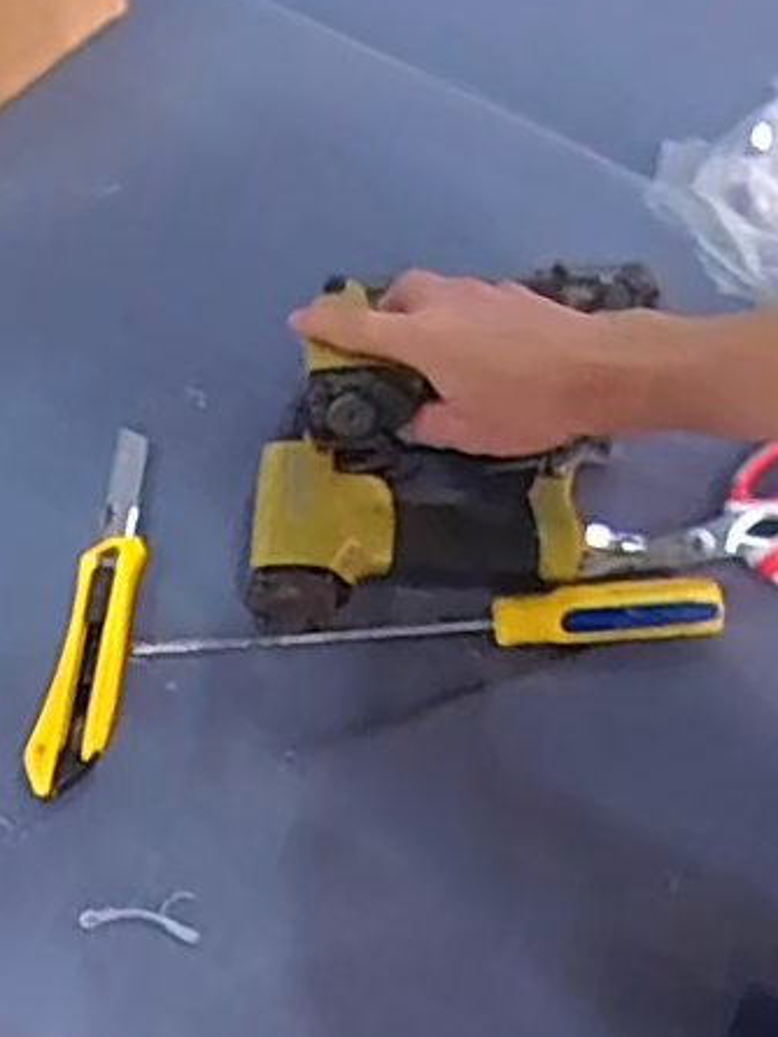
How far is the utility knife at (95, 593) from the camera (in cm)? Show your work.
Edges: (149, 442), (42, 800)
Physical size parallel to the image plane ≈ 19.8 cm
Size in pixels = √((149 − 42)² + (800 − 442)²) = 374 px
Focal length ≈ 1360 px
Distance = focal length × physical size ÷ size in pixels = 1360 × 19.8 ÷ 374 = 72.0 cm
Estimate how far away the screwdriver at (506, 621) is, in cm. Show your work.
Edges: (133, 652), (722, 602)
Physical size parallel to the image plane ≈ 30.6 cm
Size in pixels = √((722 − 133)² + (652 − 602)²) = 591 px
Distance = focal length × physical size ÷ size in pixels = 1360 × 30.6 ÷ 591 = 70.4 cm
